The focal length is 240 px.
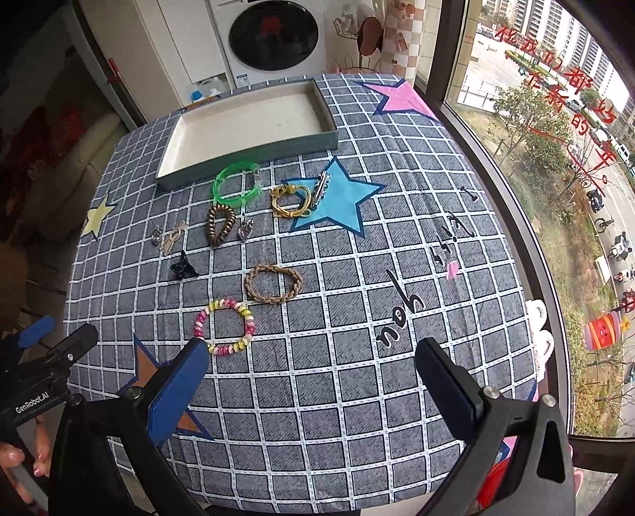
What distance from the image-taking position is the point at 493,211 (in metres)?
0.26

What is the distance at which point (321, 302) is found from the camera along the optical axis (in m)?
0.26

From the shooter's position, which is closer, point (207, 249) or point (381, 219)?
point (381, 219)

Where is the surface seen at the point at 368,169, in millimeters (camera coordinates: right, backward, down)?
(81, -315, -143)

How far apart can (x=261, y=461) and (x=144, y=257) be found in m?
0.34

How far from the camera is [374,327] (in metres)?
0.24

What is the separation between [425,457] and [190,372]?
248 mm

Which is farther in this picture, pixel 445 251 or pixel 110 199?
pixel 110 199

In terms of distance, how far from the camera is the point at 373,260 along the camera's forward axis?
0.876ft

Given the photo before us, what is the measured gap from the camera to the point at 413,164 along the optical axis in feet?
1.00

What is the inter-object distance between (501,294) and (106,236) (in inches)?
26.93

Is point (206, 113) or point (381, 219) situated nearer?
point (381, 219)

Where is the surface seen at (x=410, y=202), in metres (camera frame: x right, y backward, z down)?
(0.128, -0.286, -0.088)

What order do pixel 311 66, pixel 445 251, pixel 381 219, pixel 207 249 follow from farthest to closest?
pixel 311 66
pixel 207 249
pixel 381 219
pixel 445 251

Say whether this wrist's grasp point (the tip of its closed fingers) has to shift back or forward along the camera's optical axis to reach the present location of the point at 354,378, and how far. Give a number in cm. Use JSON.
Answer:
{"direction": "forward", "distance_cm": 9.7}

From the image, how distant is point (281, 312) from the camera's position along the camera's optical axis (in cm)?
26.3

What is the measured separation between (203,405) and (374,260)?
26.3cm

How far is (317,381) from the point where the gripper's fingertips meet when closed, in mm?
127

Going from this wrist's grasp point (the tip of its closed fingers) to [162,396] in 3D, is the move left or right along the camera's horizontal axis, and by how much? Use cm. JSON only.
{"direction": "left", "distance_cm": 5.2}

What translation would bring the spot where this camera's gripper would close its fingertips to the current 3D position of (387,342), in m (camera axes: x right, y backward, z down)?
(0.077, -0.104, 0.036)

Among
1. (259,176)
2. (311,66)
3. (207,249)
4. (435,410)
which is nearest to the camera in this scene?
(435,410)

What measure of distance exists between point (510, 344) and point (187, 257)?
1.419 ft

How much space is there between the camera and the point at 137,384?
0.841 feet

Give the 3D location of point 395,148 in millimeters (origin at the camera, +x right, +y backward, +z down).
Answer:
(128, -323, -187)

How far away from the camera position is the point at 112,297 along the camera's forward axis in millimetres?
318

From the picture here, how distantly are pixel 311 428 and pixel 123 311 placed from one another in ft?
1.08

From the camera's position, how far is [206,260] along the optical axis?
1.002 feet
